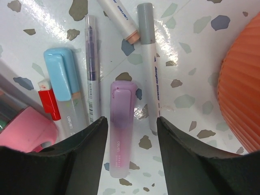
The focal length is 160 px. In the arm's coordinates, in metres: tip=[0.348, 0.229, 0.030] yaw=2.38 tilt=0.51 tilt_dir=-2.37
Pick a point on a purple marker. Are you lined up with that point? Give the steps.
Purple marker: at (120, 134)
Where the gripper would land: (131, 117)
Gap right in the image ~ -0.011 m
Gap up in the image ~ -0.020 m
Image right, in the arm's axes = (cos(yaw), sin(yaw)) = (cos(2.38), sin(2.38)) = (-0.724, 0.690)
Image up, in the arm's axes = (-sin(yaw), cos(yaw)) = (-0.690, -0.724)
Move = gap right * image right + gap up * image up = -0.011 * (-0.724, 0.690) + (-0.020) * (-0.690, -0.724) = (0.022, 0.007) m
New position = tip + move = (0.348, 0.229) + (0.022, 0.007) = (0.370, 0.236) m
Length of the move = sqrt(0.022**2 + 0.007**2) = 0.023 m
Lined up (within 0.02 m)? 0.023 >= 0.02, so no
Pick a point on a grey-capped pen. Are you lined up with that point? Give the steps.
Grey-capped pen: at (148, 69)
Where the gripper would land: (131, 117)
Gap right in the image ~ 0.015 m
Gap up in the image ~ 0.045 m
Image right, in the arm's axes = (cos(yaw), sin(yaw)) = (cos(2.38), sin(2.38)) = (-0.724, 0.690)
Image up, in the arm's axes = (-sin(yaw), cos(yaw)) = (-0.690, -0.724)
Move = gap right * image right + gap up * image up = 0.015 * (-0.724, 0.690) + 0.045 * (-0.690, -0.724) = (-0.042, -0.022) m
New position = tip + move = (0.348, 0.229) + (-0.042, -0.022) = (0.306, 0.207) m
Length of the move = sqrt((-0.042)**2 + (-0.022)**2) = 0.047 m
Lined up (within 0.02 m)? 0.047 >= 0.02, so no
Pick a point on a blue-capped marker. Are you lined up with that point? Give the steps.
Blue-capped marker: at (62, 81)
Where the gripper would land: (131, 117)
Gap right in the image ~ -0.059 m
Gap up in the image ~ 0.037 m
Image right, in the arm's axes = (cos(yaw), sin(yaw)) = (cos(2.38), sin(2.38)) = (-0.724, 0.690)
Image up, in the arm's axes = (-sin(yaw), cos(yaw)) = (-0.690, -0.724)
Move = gap right * image right + gap up * image up = -0.059 * (-0.724, 0.690) + 0.037 * (-0.690, -0.724) = (0.017, -0.067) m
New position = tip + move = (0.348, 0.229) + (0.017, -0.067) = (0.365, 0.162) m
Length of the move = sqrt(0.017**2 + (-0.067)**2) = 0.069 m
Lined up (within 0.02 m)? 0.069 >= 0.02, so no
